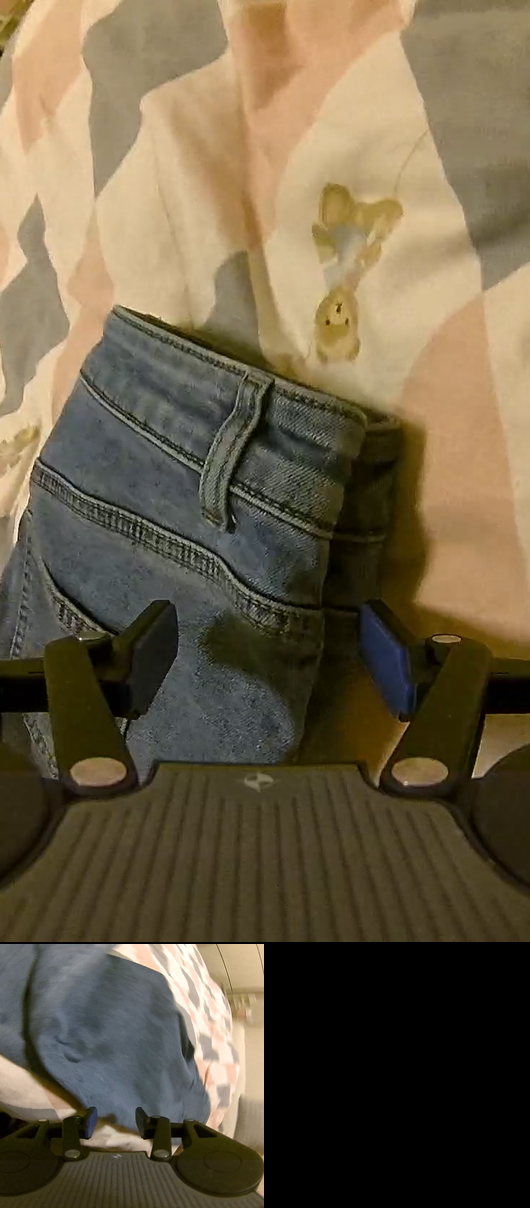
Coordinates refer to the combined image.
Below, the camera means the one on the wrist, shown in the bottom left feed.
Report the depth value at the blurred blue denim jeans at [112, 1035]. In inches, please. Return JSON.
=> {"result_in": 7.3}
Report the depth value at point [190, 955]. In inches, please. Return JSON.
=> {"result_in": 21.8}
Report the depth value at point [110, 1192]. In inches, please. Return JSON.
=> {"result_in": 1.6}
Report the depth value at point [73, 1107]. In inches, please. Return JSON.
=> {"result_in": 6.0}
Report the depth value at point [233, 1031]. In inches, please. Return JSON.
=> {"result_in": 51.1}
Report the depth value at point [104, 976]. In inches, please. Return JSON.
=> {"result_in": 6.4}
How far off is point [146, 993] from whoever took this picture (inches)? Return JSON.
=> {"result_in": 8.2}
